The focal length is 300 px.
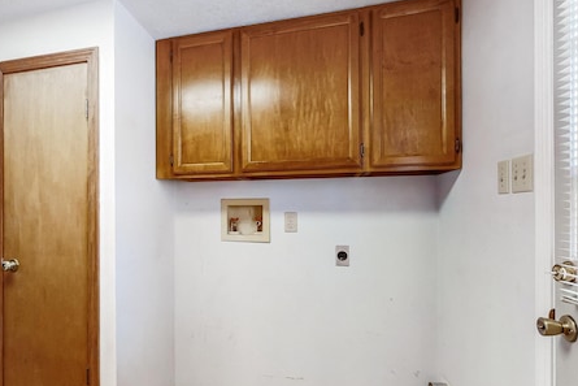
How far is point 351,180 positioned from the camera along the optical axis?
1812 mm

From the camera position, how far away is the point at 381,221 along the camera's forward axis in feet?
5.86

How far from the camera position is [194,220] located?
1977 millimetres

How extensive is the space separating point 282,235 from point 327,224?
0.29 m

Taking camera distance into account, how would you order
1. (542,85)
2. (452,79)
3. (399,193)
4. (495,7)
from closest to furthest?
(542,85) < (495,7) < (452,79) < (399,193)

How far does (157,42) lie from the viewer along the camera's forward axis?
5.94ft

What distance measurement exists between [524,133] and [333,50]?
948 mm

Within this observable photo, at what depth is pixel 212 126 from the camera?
1.71 m

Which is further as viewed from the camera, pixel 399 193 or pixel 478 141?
pixel 399 193

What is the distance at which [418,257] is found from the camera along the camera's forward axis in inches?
68.7

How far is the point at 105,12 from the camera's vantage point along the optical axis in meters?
1.47

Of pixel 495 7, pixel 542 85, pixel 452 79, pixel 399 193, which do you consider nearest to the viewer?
pixel 542 85

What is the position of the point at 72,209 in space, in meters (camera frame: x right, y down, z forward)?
(-1.10, 0.09, 1.45)

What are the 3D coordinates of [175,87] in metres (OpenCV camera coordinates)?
(-0.67, -0.61, 1.76)

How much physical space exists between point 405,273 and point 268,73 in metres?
1.36

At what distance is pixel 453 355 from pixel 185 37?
2.25 meters

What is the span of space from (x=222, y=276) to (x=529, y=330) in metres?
1.53

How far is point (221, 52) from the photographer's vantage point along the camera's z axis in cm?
173

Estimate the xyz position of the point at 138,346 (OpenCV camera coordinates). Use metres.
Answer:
(-0.83, 0.84, 1.54)

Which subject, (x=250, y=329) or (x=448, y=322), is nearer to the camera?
(x=448, y=322)

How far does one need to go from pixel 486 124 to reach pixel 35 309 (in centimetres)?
230

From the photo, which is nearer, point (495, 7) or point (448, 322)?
point (495, 7)

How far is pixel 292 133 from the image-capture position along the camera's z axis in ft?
5.32
